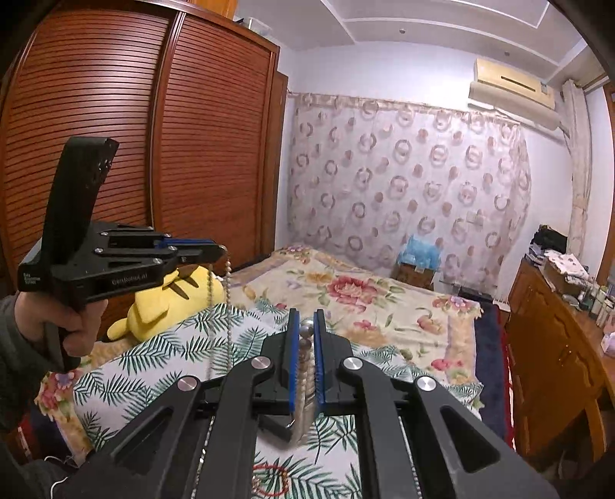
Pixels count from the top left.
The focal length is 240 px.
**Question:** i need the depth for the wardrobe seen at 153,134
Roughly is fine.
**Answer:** Estimated at 27 inches.

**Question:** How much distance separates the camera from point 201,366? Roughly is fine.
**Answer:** About 16 inches.

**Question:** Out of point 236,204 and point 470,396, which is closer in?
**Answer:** The closer one is point 470,396.

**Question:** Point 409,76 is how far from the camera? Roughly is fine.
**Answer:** The camera is 59 inches from point 409,76.

